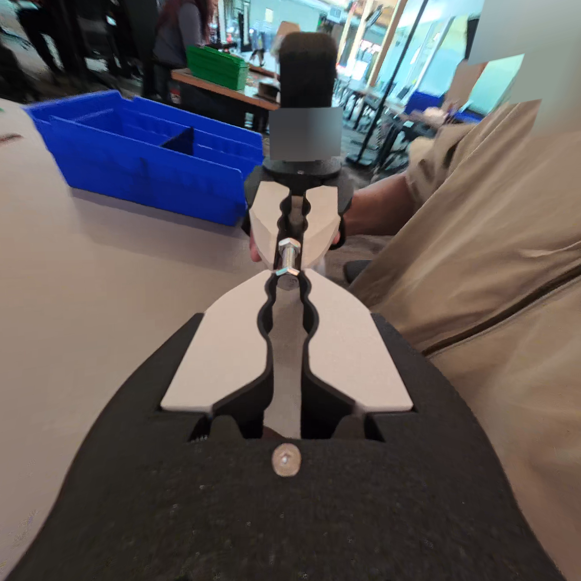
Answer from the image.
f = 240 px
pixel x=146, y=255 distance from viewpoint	32.6 centimeters
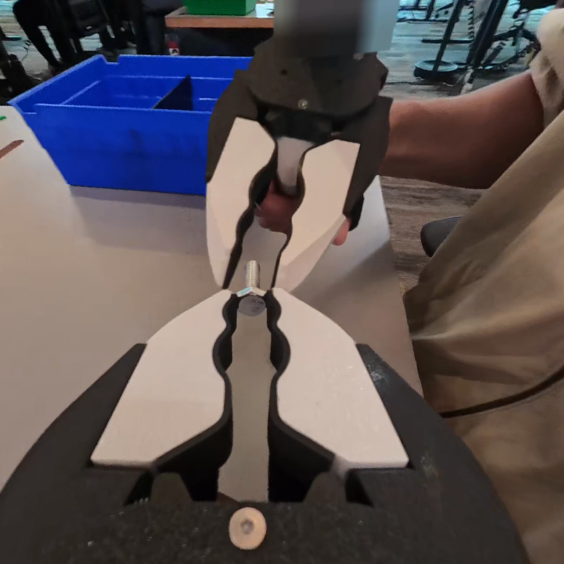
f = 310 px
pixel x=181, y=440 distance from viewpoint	6.1 centimeters
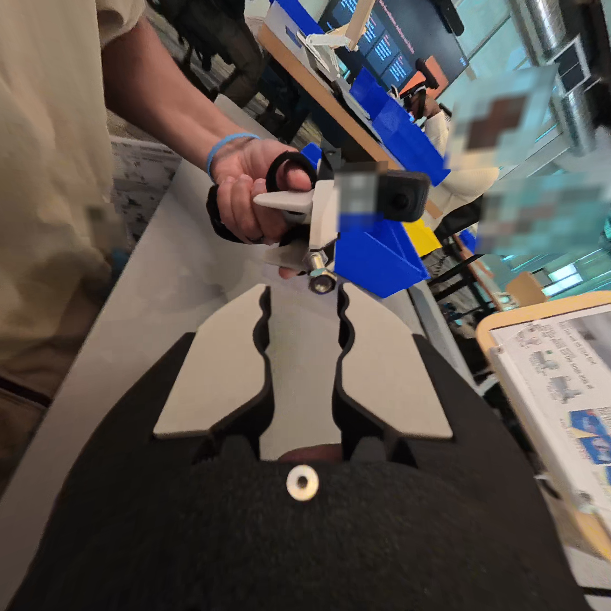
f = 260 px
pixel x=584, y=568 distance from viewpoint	139.6 centimeters
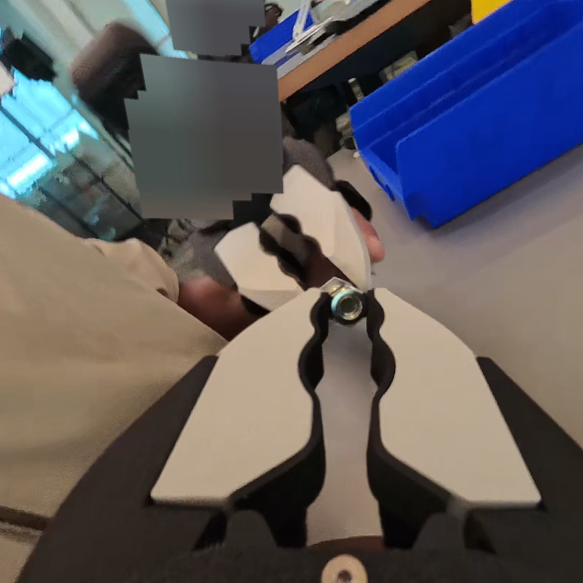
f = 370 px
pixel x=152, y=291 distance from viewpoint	36.7 centimeters
